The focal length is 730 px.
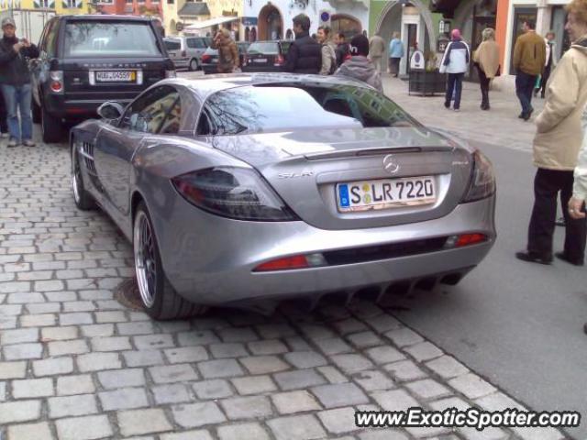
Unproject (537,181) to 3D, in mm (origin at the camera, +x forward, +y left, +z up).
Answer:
(5344, -1796, 280)

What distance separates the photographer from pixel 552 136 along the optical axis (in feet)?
16.6

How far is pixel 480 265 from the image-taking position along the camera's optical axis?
17.8ft

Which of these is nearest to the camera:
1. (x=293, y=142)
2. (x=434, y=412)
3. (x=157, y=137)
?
(x=434, y=412)

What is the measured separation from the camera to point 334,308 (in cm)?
455

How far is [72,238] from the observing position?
6051 millimetres

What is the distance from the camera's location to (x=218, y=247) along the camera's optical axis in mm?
3582

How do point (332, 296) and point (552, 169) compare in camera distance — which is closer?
point (332, 296)

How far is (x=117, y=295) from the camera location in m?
4.73

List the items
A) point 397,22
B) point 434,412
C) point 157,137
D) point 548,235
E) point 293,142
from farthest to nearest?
1. point 397,22
2. point 548,235
3. point 157,137
4. point 293,142
5. point 434,412

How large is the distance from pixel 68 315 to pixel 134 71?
23.1 ft

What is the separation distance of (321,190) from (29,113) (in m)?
8.58

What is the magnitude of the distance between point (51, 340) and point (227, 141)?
144 centimetres

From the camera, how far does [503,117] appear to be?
15656mm

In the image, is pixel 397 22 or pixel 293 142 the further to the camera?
pixel 397 22

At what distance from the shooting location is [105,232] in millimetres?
6273

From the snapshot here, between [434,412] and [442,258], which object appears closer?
[434,412]

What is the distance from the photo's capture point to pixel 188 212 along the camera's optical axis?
3695mm

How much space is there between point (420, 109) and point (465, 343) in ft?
46.0

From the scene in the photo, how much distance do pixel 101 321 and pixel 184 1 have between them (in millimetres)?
58072

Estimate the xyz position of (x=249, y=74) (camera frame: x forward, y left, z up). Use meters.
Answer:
(5.13, 0.31, 1.03)

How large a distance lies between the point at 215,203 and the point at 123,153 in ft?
5.34

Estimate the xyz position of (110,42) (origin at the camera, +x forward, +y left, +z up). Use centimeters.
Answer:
(1103, 278, 269)
